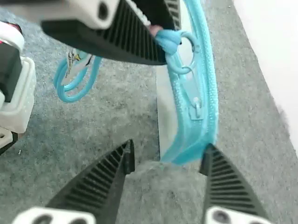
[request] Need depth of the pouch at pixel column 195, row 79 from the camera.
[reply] 141 millimetres
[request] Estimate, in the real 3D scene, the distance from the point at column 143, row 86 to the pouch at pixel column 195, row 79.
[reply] 190 millimetres
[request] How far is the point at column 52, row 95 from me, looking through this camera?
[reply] 265 millimetres
